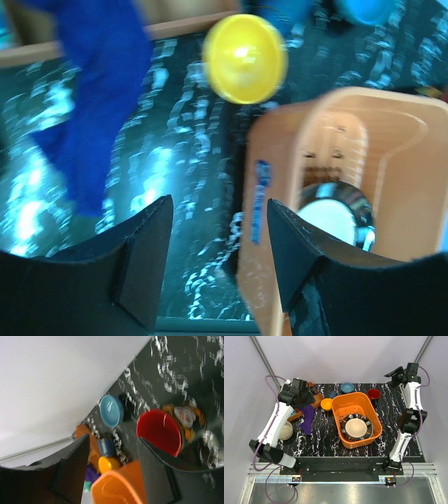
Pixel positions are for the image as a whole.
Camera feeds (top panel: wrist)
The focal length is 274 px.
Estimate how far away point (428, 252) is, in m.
0.414
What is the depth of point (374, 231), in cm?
47.9
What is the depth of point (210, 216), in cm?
44.5
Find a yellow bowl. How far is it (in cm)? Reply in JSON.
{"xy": [244, 58], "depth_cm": 38.4}
